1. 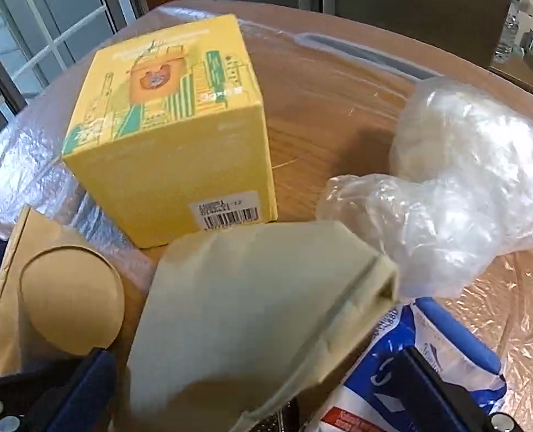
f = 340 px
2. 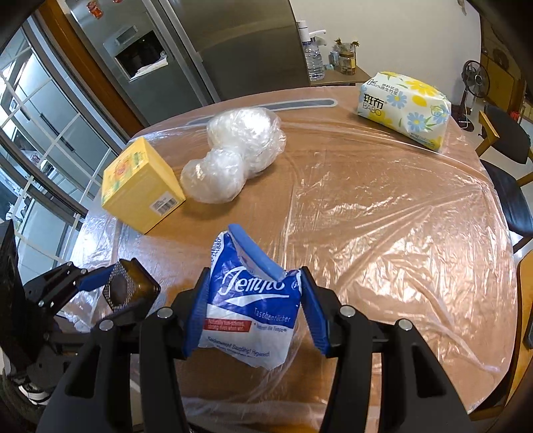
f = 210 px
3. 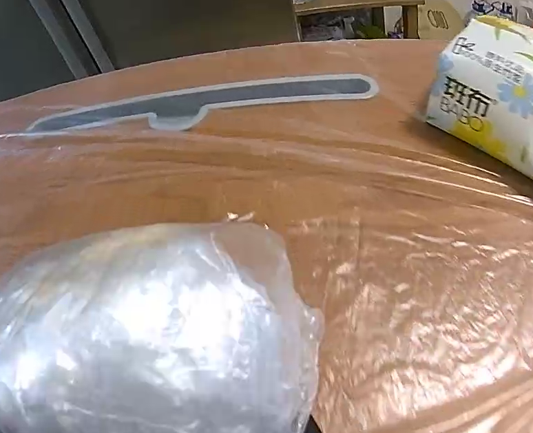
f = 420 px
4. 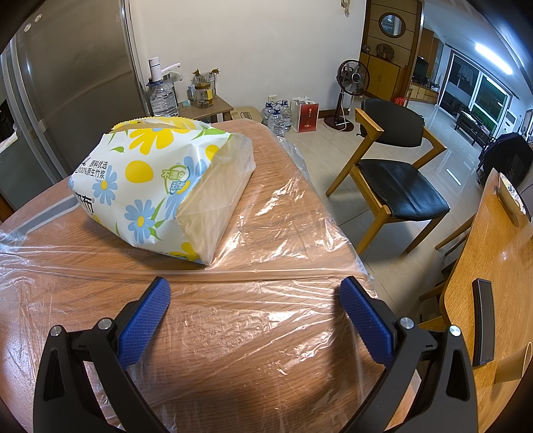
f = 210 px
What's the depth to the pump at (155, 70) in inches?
approximately 31.1 inches
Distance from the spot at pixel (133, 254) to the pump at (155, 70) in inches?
approximately 47.2 inches
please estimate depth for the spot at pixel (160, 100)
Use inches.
approximately 36.7 inches
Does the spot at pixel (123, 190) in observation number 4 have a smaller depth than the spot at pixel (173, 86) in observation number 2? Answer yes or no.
yes
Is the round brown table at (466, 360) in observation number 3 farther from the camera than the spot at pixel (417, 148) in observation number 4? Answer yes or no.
no
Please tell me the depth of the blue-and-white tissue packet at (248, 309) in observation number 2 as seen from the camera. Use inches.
approximately 3.8 inches
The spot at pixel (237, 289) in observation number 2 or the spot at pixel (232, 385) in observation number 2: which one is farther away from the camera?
the spot at pixel (232, 385) in observation number 2
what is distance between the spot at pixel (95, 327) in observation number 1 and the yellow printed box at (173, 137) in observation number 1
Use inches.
approximately 3.5 inches
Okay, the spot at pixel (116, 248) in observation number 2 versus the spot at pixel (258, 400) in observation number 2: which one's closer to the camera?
the spot at pixel (258, 400) in observation number 2
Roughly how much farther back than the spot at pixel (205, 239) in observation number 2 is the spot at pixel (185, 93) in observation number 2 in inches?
approximately 23.0 inches
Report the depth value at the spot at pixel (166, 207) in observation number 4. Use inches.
approximately 3.8 inches
